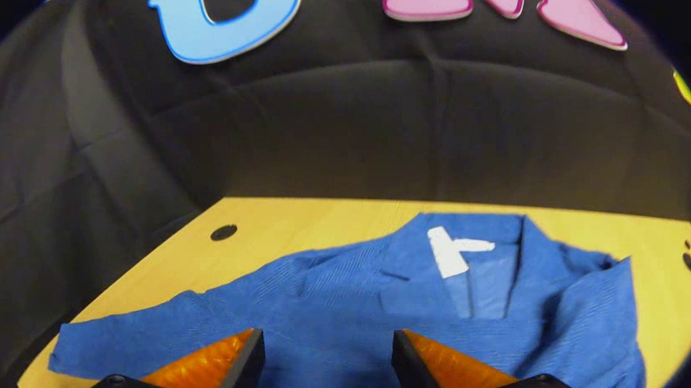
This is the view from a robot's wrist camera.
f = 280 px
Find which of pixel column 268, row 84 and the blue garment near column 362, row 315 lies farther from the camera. pixel column 268, row 84
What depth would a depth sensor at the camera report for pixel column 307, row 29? 0.311 metres
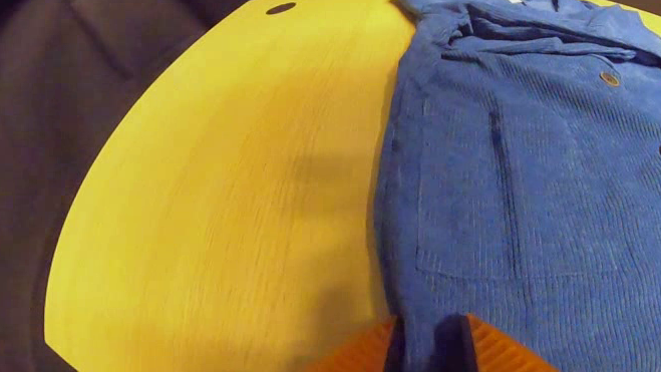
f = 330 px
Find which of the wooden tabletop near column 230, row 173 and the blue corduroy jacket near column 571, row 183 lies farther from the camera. the wooden tabletop
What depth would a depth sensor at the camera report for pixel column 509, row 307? 0.110 metres
